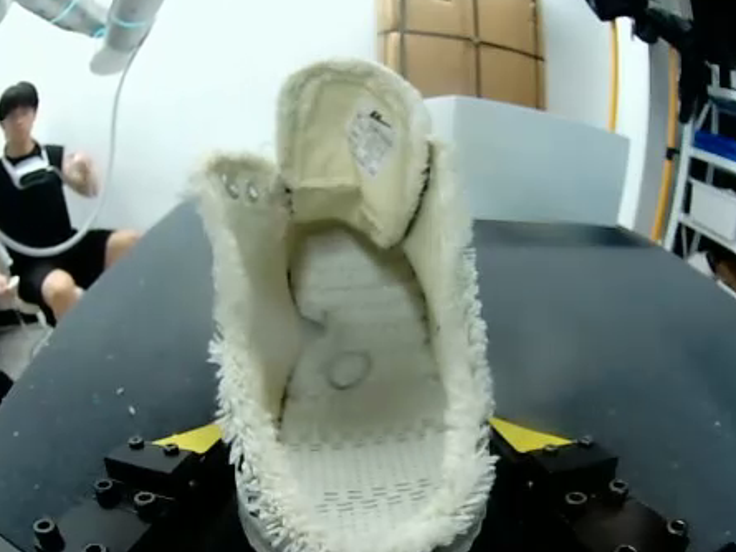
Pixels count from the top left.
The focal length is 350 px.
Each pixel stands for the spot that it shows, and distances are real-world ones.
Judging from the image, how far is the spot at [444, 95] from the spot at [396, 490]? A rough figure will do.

1.5m

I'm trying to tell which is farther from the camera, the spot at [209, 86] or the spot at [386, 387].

the spot at [209, 86]

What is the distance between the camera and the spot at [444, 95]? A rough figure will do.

1.3m

